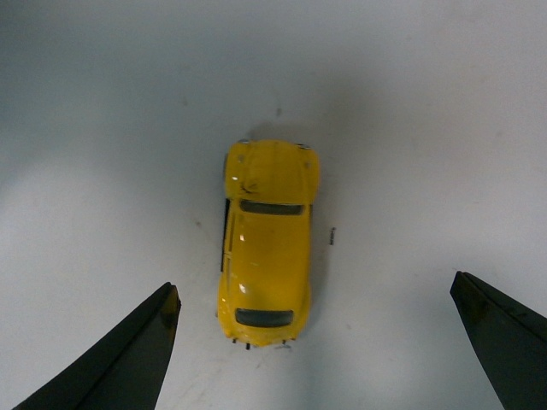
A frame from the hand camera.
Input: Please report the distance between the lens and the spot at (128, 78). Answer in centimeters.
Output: 18.0 centimeters, roughly.
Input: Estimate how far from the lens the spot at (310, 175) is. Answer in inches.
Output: Somewhere near 6.2 inches.
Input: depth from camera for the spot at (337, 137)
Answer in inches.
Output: About 7.5 inches.
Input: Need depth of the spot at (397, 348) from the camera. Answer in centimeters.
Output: Depth: 18.8 centimeters.
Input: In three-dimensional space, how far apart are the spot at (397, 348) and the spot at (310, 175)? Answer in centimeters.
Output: Just about 11.2 centimeters.
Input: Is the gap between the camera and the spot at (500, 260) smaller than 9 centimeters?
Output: no
